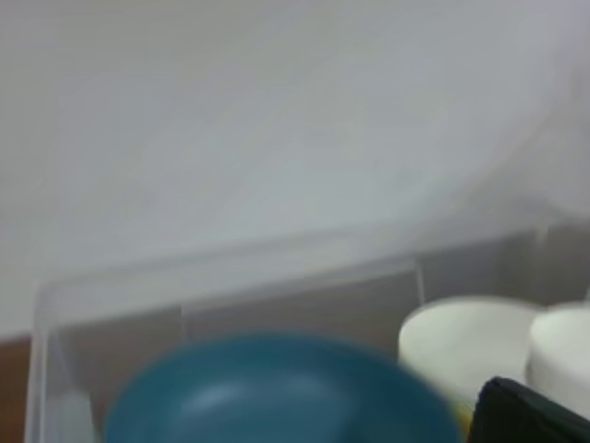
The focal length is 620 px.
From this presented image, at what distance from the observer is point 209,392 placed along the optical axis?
433mm

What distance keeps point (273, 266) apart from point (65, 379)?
0.170m

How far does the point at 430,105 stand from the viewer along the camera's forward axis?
28.31 inches

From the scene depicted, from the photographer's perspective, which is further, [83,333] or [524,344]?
[524,344]

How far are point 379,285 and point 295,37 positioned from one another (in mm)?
279

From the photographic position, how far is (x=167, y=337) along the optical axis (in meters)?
0.451

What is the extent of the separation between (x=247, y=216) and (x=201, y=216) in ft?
0.168

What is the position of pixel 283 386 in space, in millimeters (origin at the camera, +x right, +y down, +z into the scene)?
(-10, 117, 450)

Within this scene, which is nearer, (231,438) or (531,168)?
(231,438)

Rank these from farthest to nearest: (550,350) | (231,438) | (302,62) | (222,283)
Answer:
1. (302,62)
2. (222,283)
3. (231,438)
4. (550,350)

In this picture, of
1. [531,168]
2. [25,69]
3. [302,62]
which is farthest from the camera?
[531,168]

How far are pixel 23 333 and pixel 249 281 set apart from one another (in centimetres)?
29.8

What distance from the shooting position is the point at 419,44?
69.1cm

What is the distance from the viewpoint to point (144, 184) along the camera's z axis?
0.617 metres

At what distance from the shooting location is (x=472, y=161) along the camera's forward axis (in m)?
0.762

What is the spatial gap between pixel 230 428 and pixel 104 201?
11.18 inches

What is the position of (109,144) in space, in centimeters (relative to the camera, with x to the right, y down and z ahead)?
(-18.3, -7.6, 59.1)

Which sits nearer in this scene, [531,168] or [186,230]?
[186,230]

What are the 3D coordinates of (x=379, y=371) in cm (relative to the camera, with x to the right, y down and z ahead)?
(5.4, 10.0, 43.7)

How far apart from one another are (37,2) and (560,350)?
19.18 inches

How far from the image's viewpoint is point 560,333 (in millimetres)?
345

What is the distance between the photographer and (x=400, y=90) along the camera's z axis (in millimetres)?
699

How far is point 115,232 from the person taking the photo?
0.620 m
